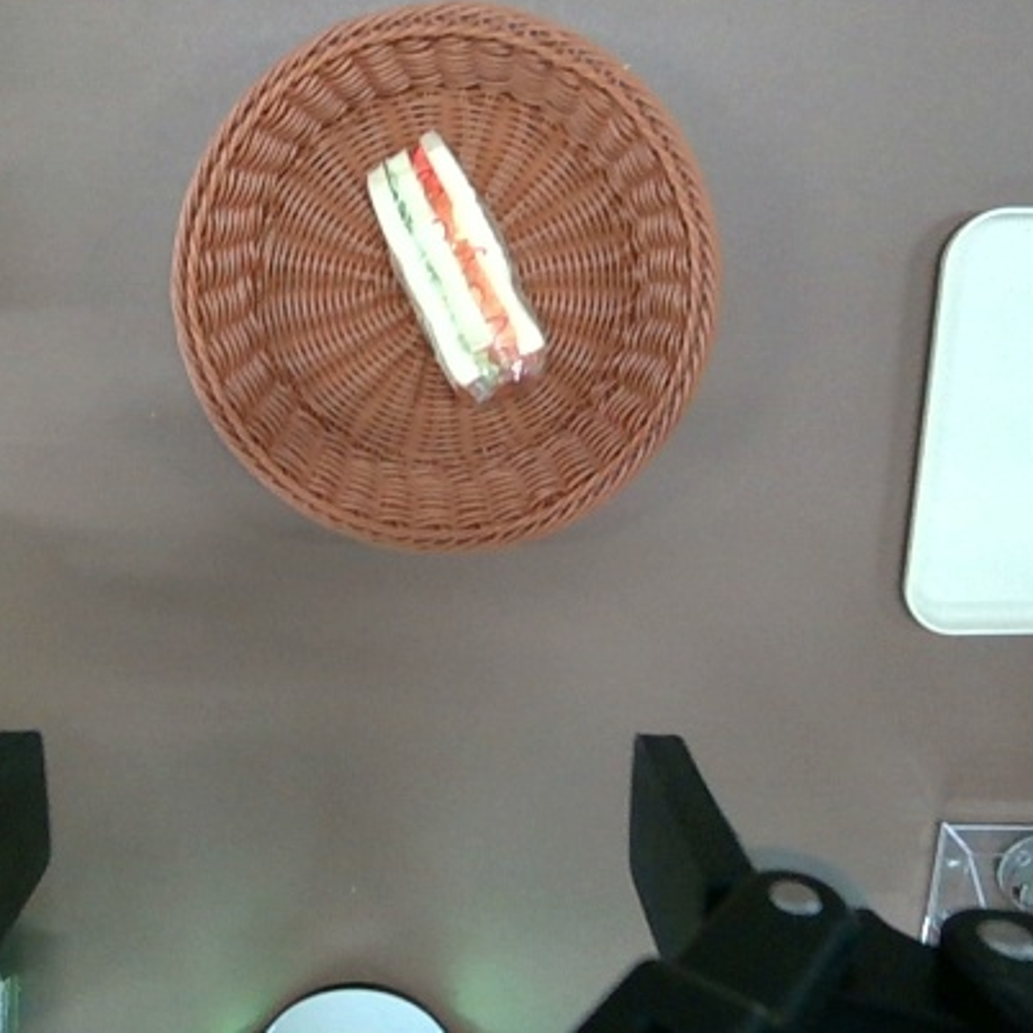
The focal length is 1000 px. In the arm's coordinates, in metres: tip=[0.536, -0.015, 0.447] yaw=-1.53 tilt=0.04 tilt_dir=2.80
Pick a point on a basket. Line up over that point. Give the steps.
Basket: at (325, 391)
Going straight down, the gripper lands at: (407, 368)
Gap right in the image ≈ -0.049 m
Gap up in the image ≈ -0.013 m
Image right, in the arm's axes = (cos(yaw), sin(yaw)) = (cos(-1.53), sin(-1.53)) = (0.041, -0.999)
Image up, in the arm's axes = (-sin(yaw), cos(yaw)) = (0.999, 0.041)
Move = gap right × image right + gap up × image up = -0.049 × (0.041, -0.999) + (-0.013) × (0.999, 0.041) = (-0.015, 0.048) m
Goal = tip + move = (0.536, -0.015) + (-0.015, 0.048) = (0.521, 0.033) m
Length of the move = √((-0.015)² + 0.048²) = 0.050 m
Already lined up (within 0.02 m)? 0.050 ≥ 0.02, so no
